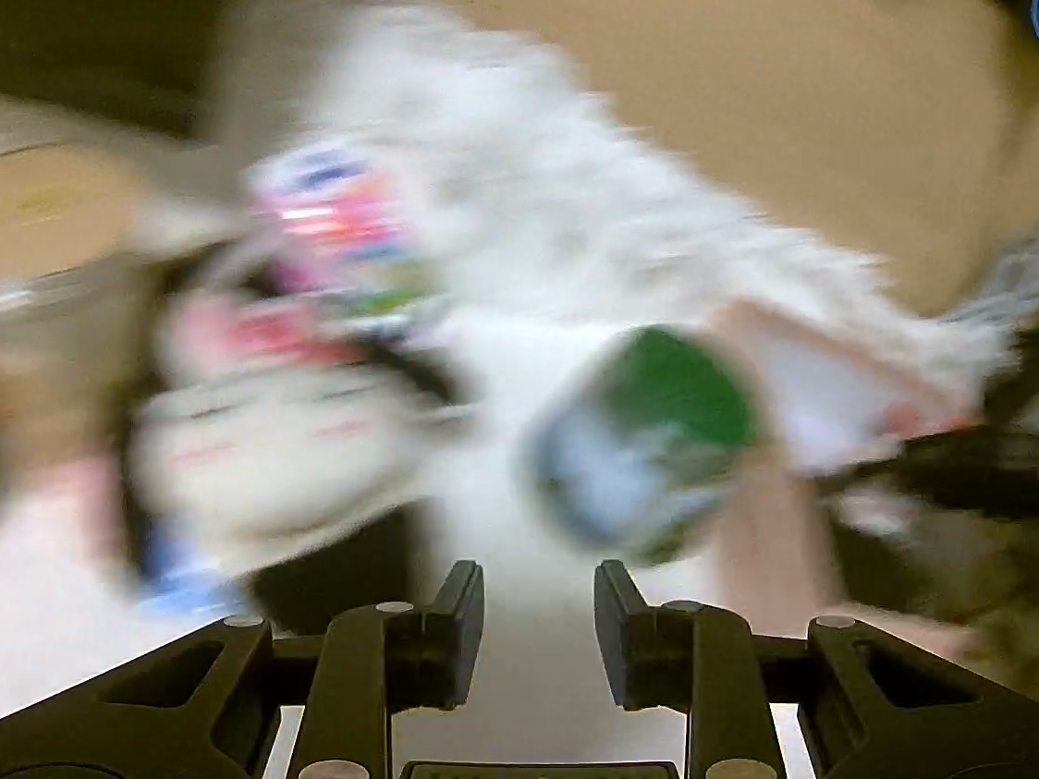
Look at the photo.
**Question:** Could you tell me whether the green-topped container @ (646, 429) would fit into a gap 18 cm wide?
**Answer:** Yes

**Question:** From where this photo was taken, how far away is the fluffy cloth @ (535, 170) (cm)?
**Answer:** 33.4 cm

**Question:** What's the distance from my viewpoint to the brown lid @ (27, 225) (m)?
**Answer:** 0.156 m

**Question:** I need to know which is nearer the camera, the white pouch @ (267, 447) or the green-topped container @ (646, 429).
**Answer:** The white pouch

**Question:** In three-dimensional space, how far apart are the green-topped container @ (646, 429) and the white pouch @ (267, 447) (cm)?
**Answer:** 12.9 cm

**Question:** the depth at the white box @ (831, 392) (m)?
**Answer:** 0.398 m

